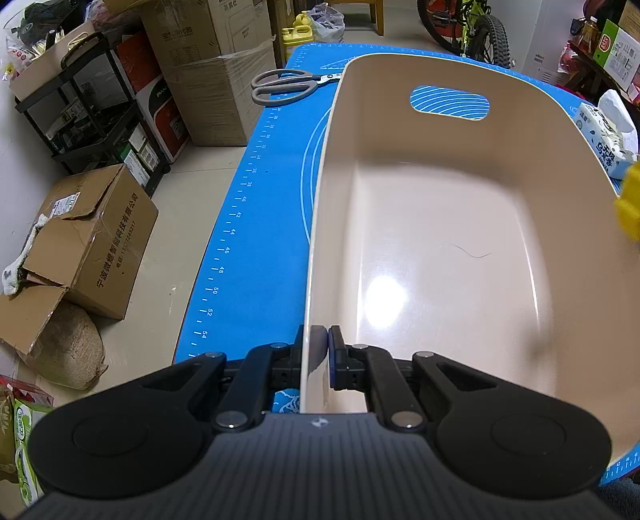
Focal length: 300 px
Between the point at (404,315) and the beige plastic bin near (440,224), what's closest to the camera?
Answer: The point at (404,315)
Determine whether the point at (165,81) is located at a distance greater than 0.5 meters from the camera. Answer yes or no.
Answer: Yes
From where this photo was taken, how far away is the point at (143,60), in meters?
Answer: ~0.656 meters
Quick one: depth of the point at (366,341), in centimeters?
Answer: ~21.5 centimeters
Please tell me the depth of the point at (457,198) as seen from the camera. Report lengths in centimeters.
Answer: ~27.3 centimeters
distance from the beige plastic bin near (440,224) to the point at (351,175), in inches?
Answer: ~3.7 inches
